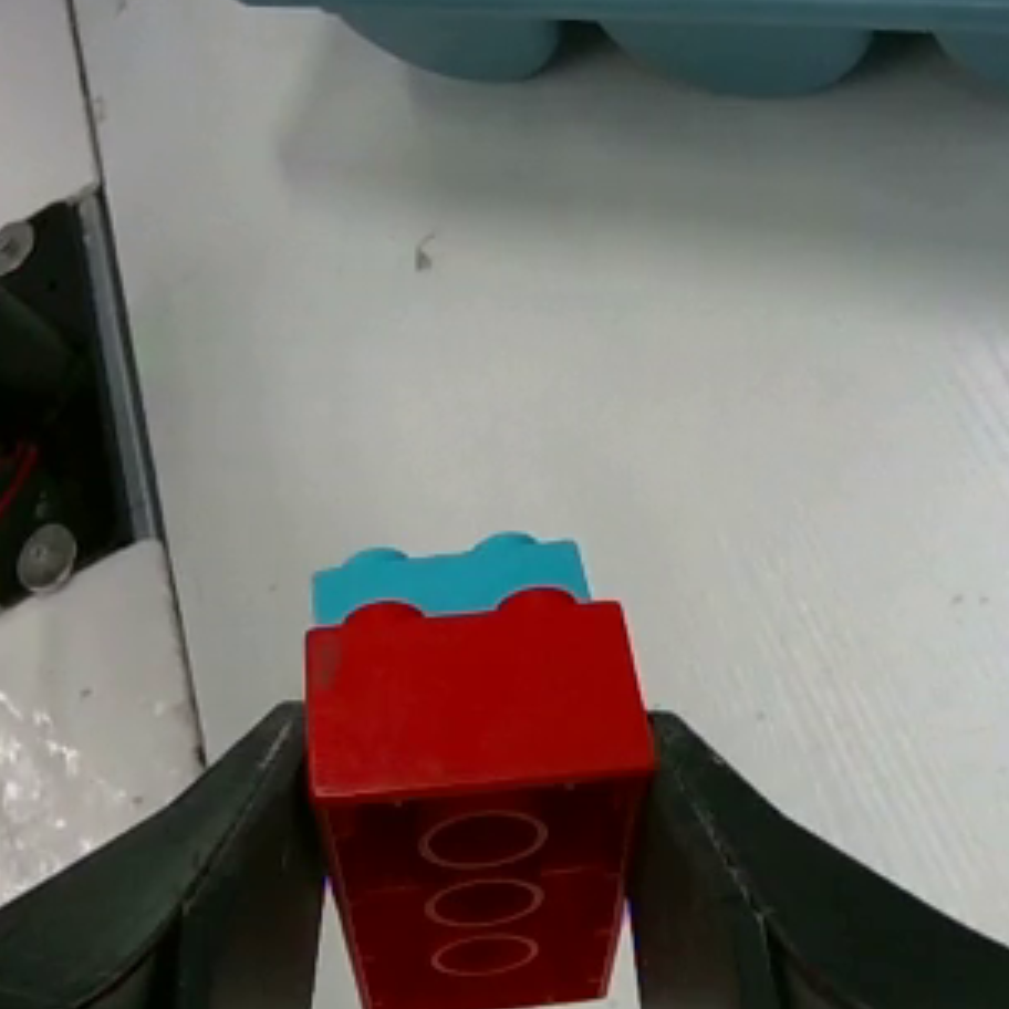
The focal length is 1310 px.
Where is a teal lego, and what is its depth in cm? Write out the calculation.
Location: (456, 582)
Edge pixels: (314, 594), (577, 562)
Apparent span = sqrt((577 - 314)**2 + (594 - 562)**2) = 265 px
Physical span ~ 3.0 cm
Distance from the camera = focal length * physical span / apparent span = 1310 * 3.0 / 265 = 14.8 cm
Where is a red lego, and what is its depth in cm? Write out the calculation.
Location: (482, 758)
Edge pixels: (320, 820), (647, 785)
Apparent span = sqrt((647 - 320)**2 + (820 - 785)**2) = 329 px
Physical span ~ 3.0 cm
Distance from the camera = focal length * physical span / apparent span = 1310 * 3.0 / 329 = 11.9 cm
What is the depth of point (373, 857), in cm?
12.8
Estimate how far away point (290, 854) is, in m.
0.122
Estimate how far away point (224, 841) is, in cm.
10.2
